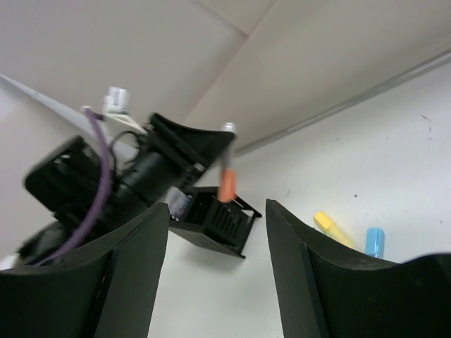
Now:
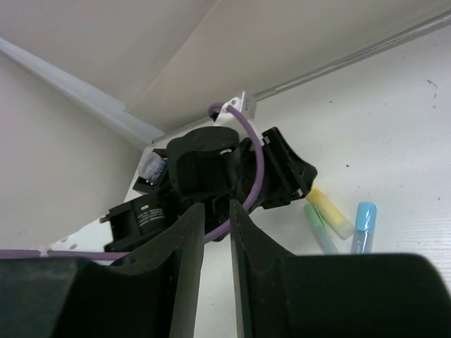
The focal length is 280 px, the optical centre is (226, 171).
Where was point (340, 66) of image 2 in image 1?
[345, 107]
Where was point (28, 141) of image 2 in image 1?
hidden
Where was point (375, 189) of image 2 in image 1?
[382, 216]
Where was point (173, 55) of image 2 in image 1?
[195, 104]
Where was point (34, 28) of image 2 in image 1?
[80, 89]
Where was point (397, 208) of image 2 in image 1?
[403, 232]
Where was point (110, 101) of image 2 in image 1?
hidden
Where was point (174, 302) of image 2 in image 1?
on the gripper
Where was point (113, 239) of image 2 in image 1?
moved
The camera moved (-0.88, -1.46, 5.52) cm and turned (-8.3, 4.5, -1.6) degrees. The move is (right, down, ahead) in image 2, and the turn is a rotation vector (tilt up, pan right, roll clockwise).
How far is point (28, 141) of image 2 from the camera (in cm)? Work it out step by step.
Same point in image 1: hidden, so can't triangulate
Depth by eye ≈ 78.9 cm
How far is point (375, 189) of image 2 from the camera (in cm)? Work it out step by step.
Same point in image 1: (382, 216)
Lens distortion: small
Without the rotation = (382, 216) rotated by (8.3, -4.5, 1.6) degrees = (352, 178)
Disparity in x = 352 − 375 = -23 px
Pixels from centre = 352 − 226 = 126 px
Depth = (focal length × move right − pixels from centre × move ahead) ÷ disparity = (280 × (-0.88) − 126 × 5.52) ÷ (-23) = (-246.4 − 695.52) ÷ (-23) = -941.92 ÷ (-23) = 41.0 cm
